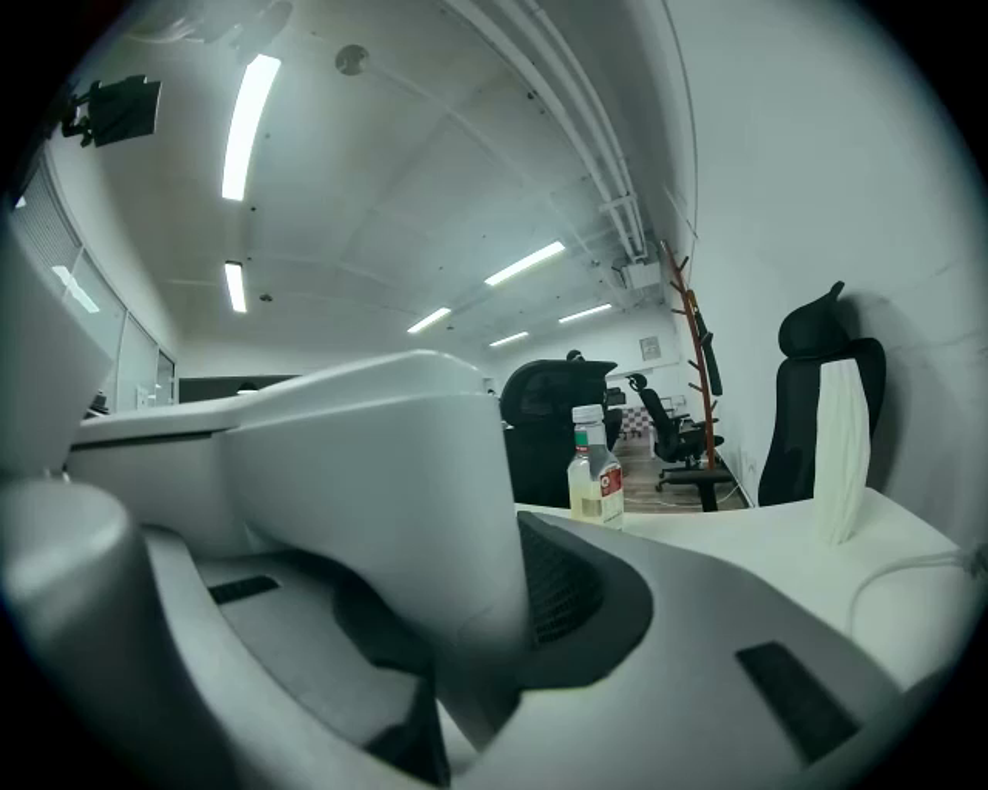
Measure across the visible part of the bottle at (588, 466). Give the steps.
Physical size: about 6.6 cm
Edge pixels: (569, 468), (620, 463)
Size in pixels = sqrt((620 - 569)^2 + (468 - 463)^2) = 51 px
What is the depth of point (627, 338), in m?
4.807
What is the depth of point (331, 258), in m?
2.967
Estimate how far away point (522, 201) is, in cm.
257.7
